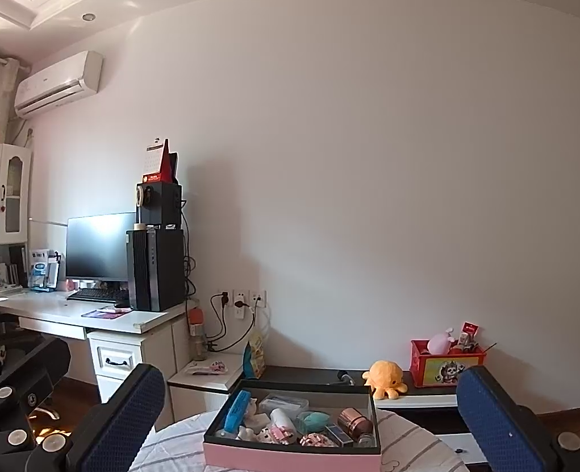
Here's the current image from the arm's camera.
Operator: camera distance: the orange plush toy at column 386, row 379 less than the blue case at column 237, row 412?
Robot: no
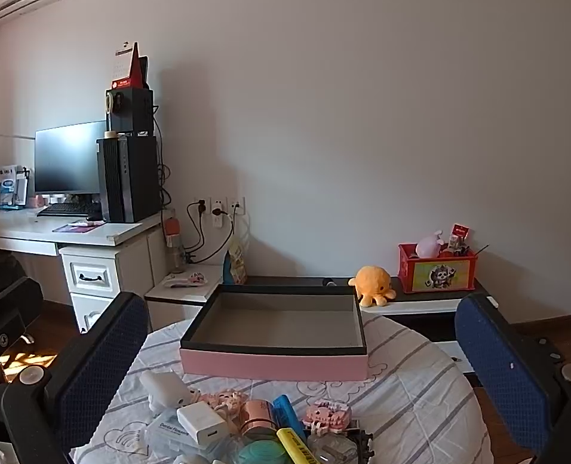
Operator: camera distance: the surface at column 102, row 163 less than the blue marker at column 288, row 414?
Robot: no
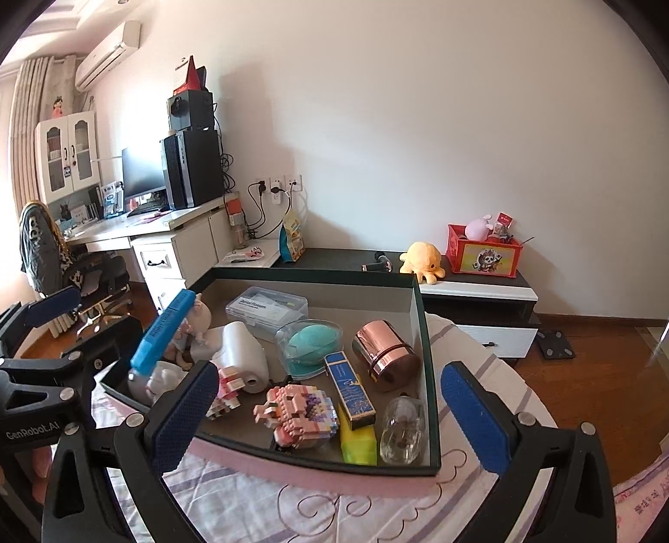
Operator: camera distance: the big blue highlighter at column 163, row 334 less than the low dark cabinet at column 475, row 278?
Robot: yes
